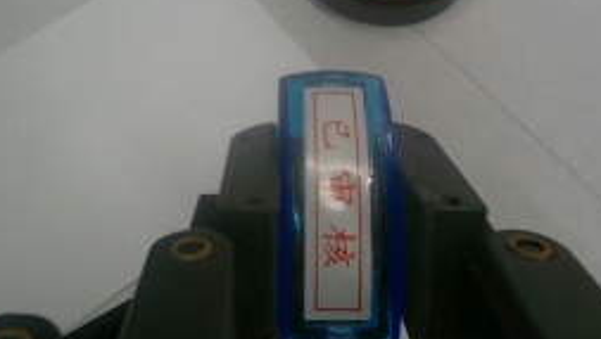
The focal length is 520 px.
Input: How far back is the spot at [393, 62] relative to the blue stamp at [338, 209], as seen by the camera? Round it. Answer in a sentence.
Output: The extra depth of the spot at [393, 62] over the blue stamp at [338, 209] is 10 cm.
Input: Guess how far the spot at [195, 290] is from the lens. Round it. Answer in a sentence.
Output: The estimated depth of the spot at [195, 290] from the camera is 6 cm.
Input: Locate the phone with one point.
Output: I don't see a phone.
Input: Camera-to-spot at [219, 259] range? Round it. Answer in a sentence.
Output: From the lens, the spot at [219, 259] is about 7 cm away.
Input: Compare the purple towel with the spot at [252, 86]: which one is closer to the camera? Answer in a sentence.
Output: This image doesn't seem to have a purple towel in it.
